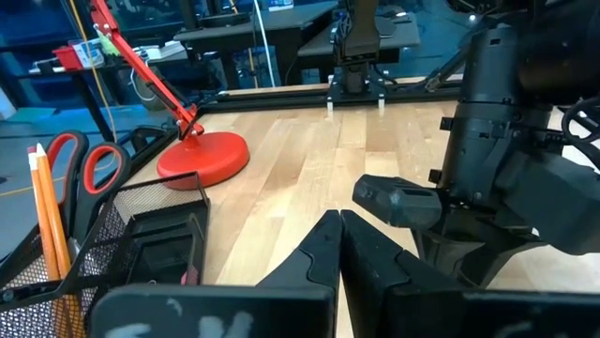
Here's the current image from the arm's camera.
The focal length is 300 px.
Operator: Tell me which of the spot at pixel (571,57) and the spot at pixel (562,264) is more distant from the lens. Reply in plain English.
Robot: Between the spot at pixel (571,57) and the spot at pixel (562,264), the object deeper in the scene is the spot at pixel (562,264).
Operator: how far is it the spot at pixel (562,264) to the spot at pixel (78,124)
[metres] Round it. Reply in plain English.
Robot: The vector from the spot at pixel (562,264) to the spot at pixel (78,124) has a length of 4.42 m.
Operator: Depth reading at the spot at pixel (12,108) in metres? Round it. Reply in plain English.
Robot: From the viewpoint of this photo, the spot at pixel (12,108) is 3.84 m away.
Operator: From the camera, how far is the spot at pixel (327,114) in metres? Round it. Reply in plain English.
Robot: Looking through the camera, the spot at pixel (327,114) is about 0.64 m away.
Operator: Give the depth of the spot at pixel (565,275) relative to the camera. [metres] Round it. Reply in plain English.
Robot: Measured from the camera, the spot at pixel (565,275) is 0.26 m away.
